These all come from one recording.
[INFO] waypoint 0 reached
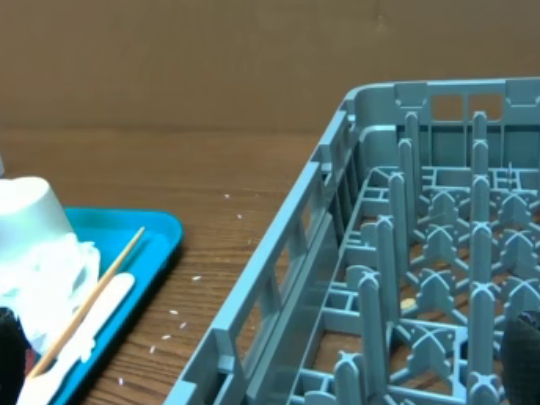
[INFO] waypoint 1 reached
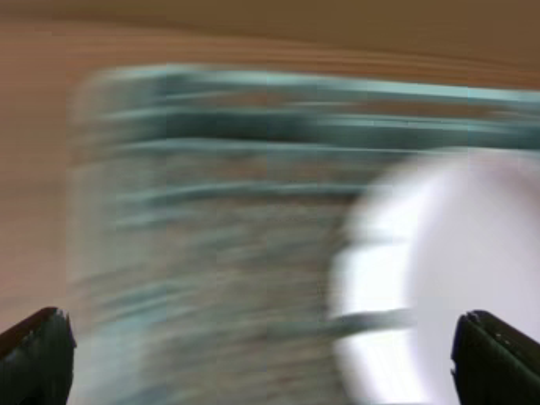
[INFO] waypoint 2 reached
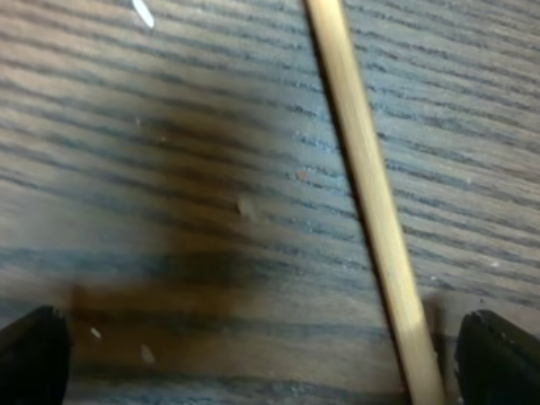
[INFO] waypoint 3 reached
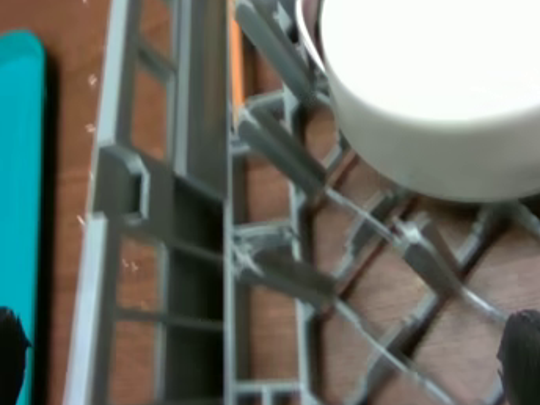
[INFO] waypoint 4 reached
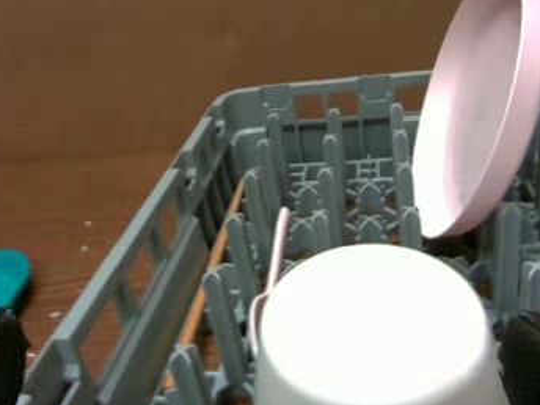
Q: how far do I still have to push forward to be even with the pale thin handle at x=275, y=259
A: Around 8.6 inches forward.
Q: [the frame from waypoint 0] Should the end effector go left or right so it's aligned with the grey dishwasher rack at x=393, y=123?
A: Right, that's it.
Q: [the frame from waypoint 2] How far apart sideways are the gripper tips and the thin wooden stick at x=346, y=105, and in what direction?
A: I'd say 0.7 inches right.
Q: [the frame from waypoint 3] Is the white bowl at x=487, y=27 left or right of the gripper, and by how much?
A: My estimate is 2.7 inches right.
